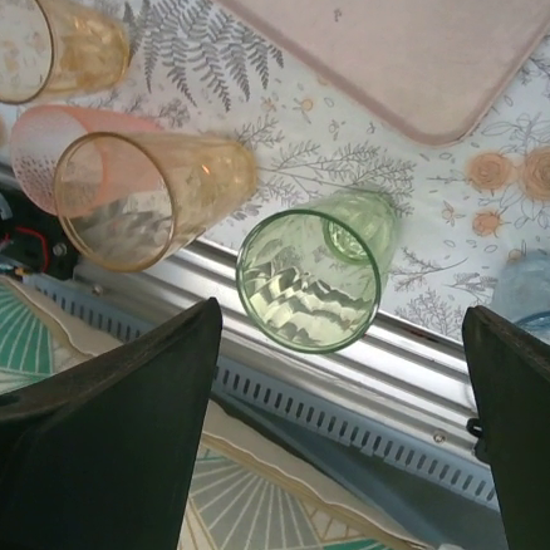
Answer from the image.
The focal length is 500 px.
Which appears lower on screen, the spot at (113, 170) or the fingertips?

the fingertips

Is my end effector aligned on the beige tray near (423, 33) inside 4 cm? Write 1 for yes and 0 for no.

0

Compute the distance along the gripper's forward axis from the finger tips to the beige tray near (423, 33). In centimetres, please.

25.6 cm

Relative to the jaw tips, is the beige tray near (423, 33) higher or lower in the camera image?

higher

